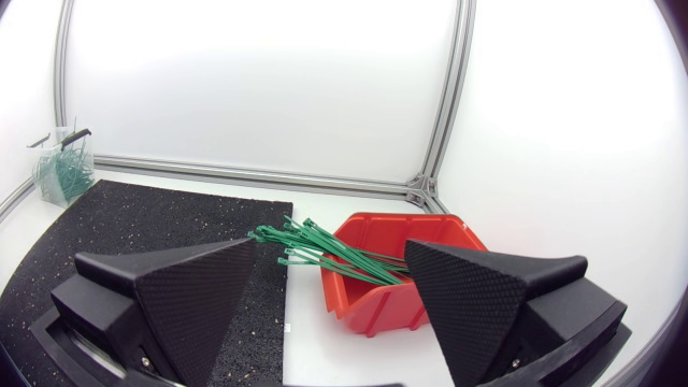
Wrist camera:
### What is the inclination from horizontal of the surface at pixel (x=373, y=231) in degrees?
about 87 deg

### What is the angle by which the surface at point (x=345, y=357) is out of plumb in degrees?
about 90 deg

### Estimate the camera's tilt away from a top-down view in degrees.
about 62 deg

